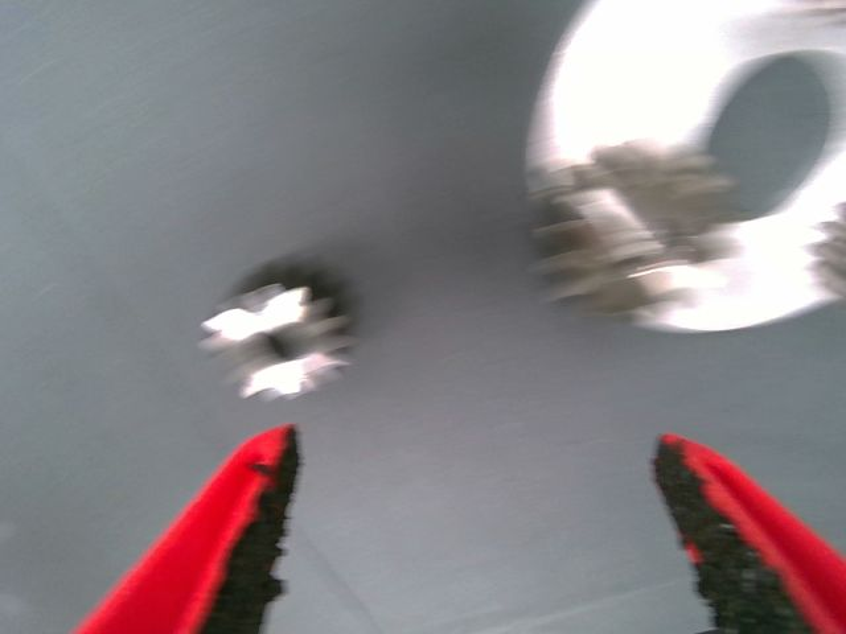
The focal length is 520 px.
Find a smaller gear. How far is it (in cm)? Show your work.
Location: (280, 329)
Edge pixels: (234, 371), (343, 286)
Apparent size = √((343 - 234)² + (371 - 286)²) = 138 px
Actual size ≈ 4.7 cm
Depth = focal length · actual size / apparent size = 520 · 4.7 / 138 = 17.7 cm
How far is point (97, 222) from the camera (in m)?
0.168
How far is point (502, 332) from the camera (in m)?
0.198
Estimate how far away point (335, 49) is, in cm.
14.6
